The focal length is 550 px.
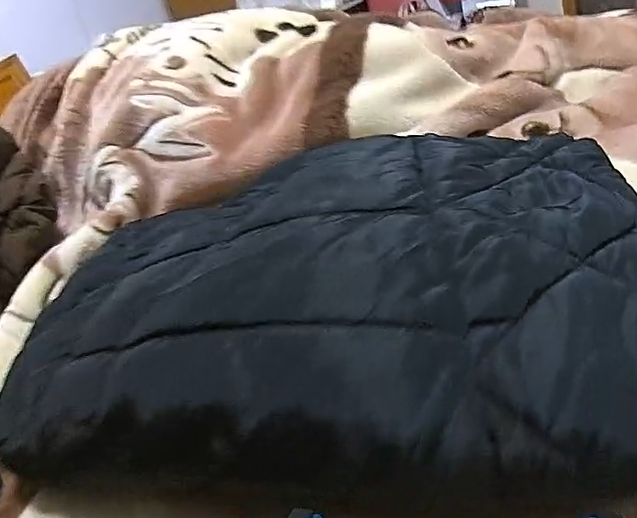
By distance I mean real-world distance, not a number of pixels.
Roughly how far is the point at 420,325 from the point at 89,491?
300 millimetres

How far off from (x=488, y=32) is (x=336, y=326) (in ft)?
1.956

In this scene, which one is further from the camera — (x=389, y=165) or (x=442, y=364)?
(x=389, y=165)

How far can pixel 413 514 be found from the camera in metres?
0.273

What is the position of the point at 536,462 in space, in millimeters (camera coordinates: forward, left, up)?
(210, -92, -86)

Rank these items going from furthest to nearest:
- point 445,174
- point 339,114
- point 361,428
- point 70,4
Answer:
point 70,4, point 339,114, point 445,174, point 361,428

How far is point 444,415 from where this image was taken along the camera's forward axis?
0.754 feet

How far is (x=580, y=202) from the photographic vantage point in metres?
0.295

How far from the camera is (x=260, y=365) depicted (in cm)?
27.0

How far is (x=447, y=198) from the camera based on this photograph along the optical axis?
0.316 meters

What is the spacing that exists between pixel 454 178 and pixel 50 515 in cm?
39.1

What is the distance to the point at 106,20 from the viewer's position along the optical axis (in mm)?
2051

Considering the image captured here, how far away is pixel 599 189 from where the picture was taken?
303 millimetres

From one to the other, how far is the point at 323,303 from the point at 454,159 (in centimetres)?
14.6

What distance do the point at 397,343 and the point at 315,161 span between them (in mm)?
188

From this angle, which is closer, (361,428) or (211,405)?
(361,428)

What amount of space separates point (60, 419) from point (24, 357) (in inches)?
4.37

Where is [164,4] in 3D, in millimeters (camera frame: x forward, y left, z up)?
(2381, 785, 1230)

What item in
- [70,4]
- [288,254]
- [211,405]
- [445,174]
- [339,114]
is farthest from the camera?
[70,4]

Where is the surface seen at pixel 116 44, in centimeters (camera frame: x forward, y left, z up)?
(91.5, 38.2, 40.3)

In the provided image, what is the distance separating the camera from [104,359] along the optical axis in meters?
0.342

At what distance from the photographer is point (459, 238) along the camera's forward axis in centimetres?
28.7

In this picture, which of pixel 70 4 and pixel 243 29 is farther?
pixel 70 4
